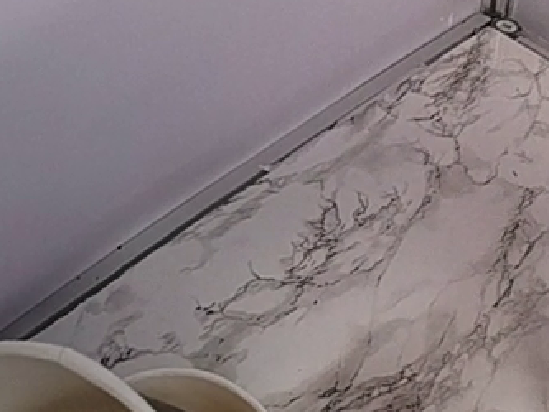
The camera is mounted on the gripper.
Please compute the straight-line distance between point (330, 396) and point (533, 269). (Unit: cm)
Estimated: 19.3 cm.
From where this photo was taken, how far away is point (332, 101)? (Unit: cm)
Looks like 56.2 cm.
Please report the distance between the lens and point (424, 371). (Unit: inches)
It's about 14.9 in away.
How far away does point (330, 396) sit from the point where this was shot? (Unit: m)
The depth is 0.376 m.
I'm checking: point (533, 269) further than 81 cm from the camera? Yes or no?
no
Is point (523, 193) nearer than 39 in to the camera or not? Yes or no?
yes
